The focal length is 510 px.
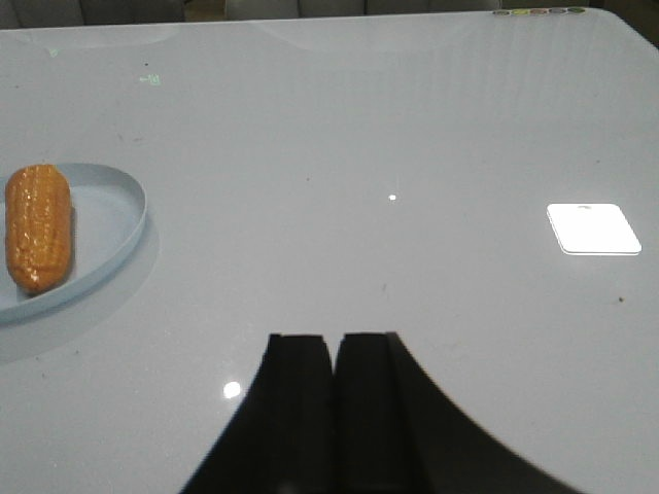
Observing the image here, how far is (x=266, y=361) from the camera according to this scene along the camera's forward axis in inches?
3.96

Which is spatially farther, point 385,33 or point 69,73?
point 385,33

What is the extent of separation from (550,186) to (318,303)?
229mm

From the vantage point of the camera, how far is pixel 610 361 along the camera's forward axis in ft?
0.965

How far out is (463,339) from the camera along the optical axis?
1.021ft

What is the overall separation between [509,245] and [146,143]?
36.6cm

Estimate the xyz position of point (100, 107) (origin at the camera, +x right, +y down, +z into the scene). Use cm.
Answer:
(-26.3, -14.8, 59.4)

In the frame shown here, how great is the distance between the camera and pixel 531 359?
298mm

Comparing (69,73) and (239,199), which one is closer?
(239,199)

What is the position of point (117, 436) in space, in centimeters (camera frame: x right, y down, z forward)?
(-11.1, 10.8, 27.4)

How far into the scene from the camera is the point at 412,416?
79mm

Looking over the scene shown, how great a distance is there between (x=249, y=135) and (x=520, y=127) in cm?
27.4

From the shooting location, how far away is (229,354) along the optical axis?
31.2cm

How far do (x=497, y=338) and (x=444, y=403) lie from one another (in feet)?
0.805

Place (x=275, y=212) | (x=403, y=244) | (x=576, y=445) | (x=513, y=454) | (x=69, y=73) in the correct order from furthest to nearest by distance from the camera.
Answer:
(x=69, y=73) > (x=275, y=212) > (x=403, y=244) > (x=576, y=445) > (x=513, y=454)

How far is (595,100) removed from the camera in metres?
0.545

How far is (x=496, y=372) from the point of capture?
0.293m

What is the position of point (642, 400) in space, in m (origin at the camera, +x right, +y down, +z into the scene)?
(0.169, 0.089, 0.274)

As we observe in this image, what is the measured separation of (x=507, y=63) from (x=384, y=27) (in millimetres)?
211

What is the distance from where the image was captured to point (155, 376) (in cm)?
30.2

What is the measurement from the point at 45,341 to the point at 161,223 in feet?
0.414

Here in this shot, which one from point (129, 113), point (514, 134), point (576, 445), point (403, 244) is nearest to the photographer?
point (576, 445)

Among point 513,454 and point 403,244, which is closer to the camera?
point 513,454
